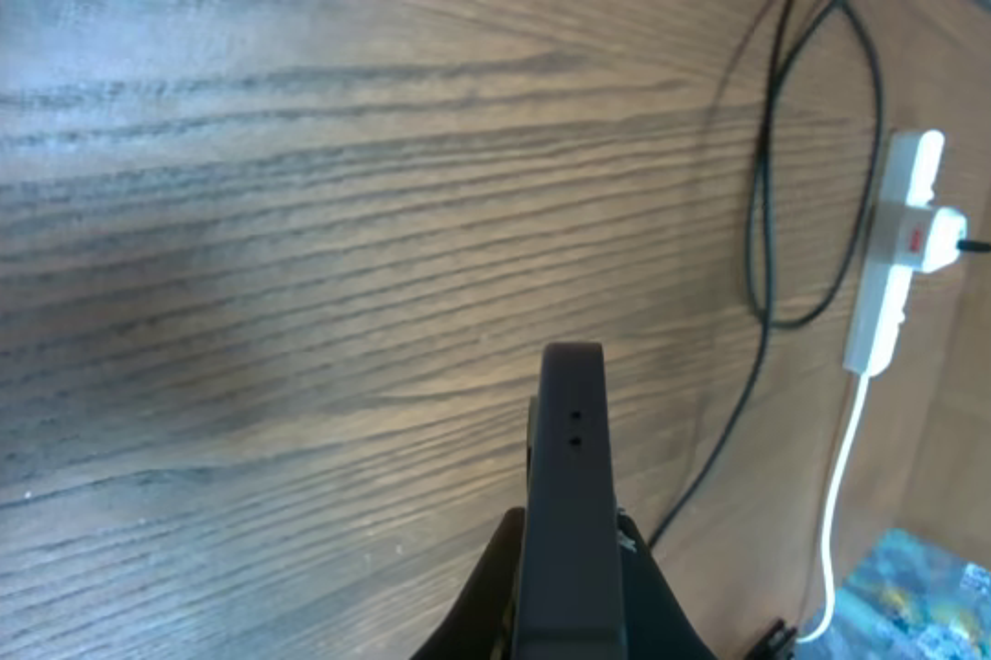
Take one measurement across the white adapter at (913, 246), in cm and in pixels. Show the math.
Real size ≈ 20.5 cm
Edge pixels: (885, 367), (941, 132)
Size in pixels = √((941 - 885)² + (367 - 132)²) = 242 px
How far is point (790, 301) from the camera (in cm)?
42.1
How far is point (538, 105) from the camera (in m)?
0.220
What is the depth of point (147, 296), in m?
0.150
